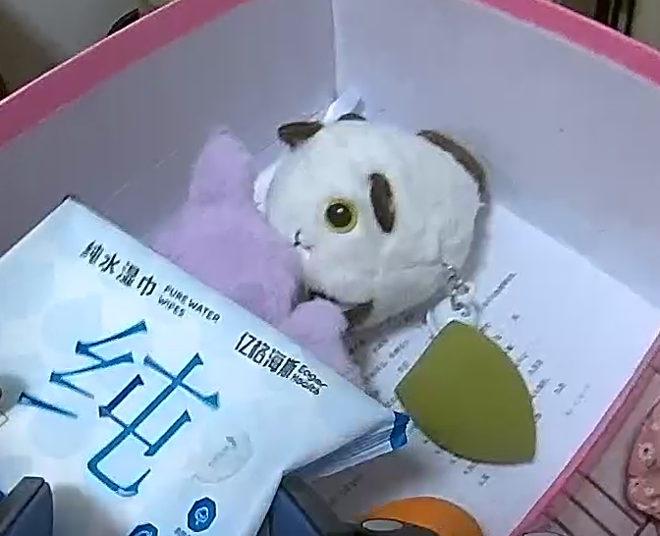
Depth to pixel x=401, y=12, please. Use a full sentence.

Looking through the camera, pixel x=401, y=12 is about 31.1 cm away.

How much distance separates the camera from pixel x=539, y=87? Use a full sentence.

From the look of it, pixel x=539, y=87 is 28.3 cm from the camera.

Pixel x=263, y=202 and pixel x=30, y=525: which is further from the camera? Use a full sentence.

Seen from the camera, of pixel x=263, y=202 and pixel x=30, y=525 the further one is pixel x=263, y=202.

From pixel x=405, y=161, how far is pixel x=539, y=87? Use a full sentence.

The vector from pixel x=405, y=161 to pixel x=539, y=87 has a length of 7.3 cm.

